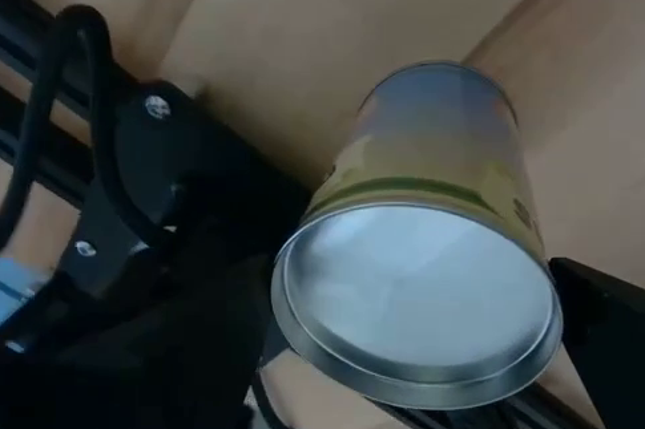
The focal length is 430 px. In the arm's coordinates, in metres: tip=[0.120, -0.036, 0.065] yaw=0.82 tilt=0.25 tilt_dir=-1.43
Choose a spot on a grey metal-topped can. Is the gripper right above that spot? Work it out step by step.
Grey metal-topped can: at (450, 349)
Where the gripper would land: (435, 137)
Error right in the image ≈ 0.010 m
Error up in the image ≈ -0.019 m
Image right, in the arm's axes = (cos(yaw), sin(yaw)) = (cos(0.82), sin(0.82)) = (0.682, 0.731)
Image up, in the arm's axes = (-sin(yaw), cos(yaw)) = (-0.731, 0.682)
Move = error right × image right + error up × image up = 0.010 × (0.682, 0.731) + (-0.019) × (-0.731, 0.682) = (0.021, -0.006) m
Target = tip + move = (0.120, -0.036) + (0.021, -0.006) = (0.141, -0.042) m
Length of the move = √(0.021² + (-0.006)²) = 0.022 m
Lined up (within 0.02 m)? 0.022 ≥ 0.02, so no
